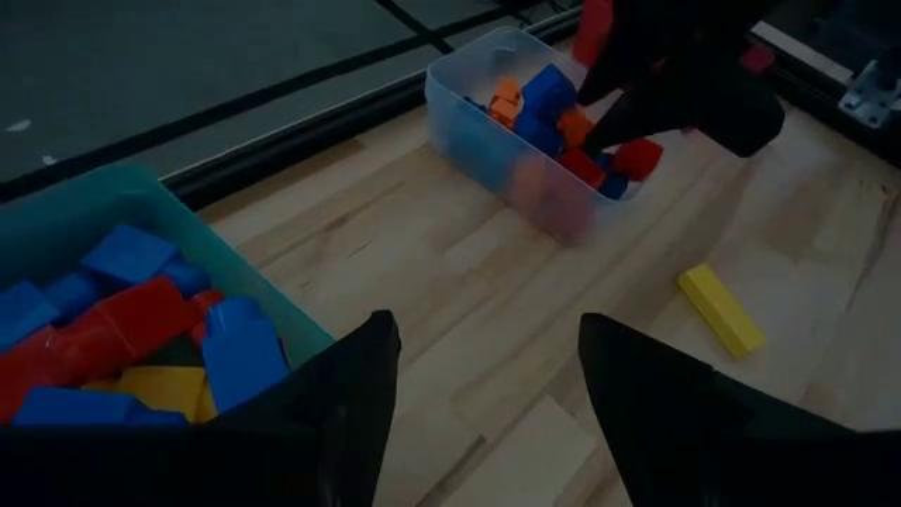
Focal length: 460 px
Prompt: If the small blue block seen at (242, 351) tows the yellow block seen at (739, 335) behind it, which way is the pair heading in the image, left or right?
A: right B: left
Response: B

Prompt: Would the yellow block seen at (739, 335) mostly fit inside a crop of the image's right half?
A: no B: yes
Response: B

